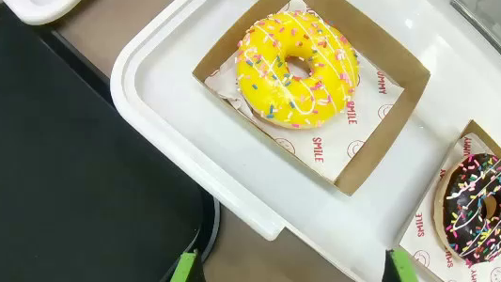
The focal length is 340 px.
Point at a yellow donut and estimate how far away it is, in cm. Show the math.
Pixel: (291, 101)
Endpoints: (260, 20), (331, 117)
Size in pixels = √((331 - 260)² + (117 - 20)²) = 120 px
True size ≈ 8.8 cm
Distance from the camera = focal length × true size / size in pixels = 340 × 8.8 / 120 = 24.9 cm
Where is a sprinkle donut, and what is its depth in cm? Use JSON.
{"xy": [479, 193], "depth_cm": 23.6}
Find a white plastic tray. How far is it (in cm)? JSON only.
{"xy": [158, 95], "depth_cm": 24.6}
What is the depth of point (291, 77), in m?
0.233
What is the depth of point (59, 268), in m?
0.224
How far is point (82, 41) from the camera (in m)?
0.255
